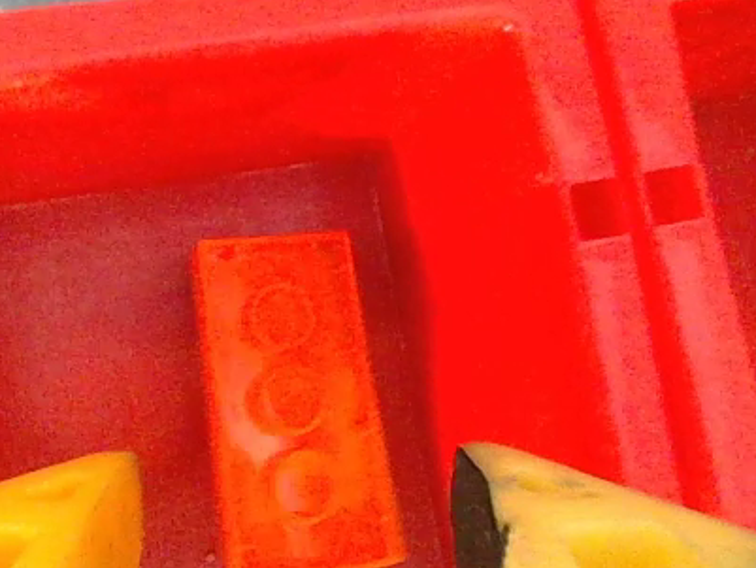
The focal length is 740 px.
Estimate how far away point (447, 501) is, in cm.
15.2
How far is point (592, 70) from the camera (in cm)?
9.5
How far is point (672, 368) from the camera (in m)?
0.090
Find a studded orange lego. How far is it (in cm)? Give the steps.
Pixel: (304, 491)
Endpoints: (212, 420), (373, 393)
Apparent size = √((373 - 212)² + (420 - 393)²) = 163 px
Real size ≈ 3.0 cm
Distance = focal length × real size / apparent size = 740 × 3.0 / 163 = 13.6 cm
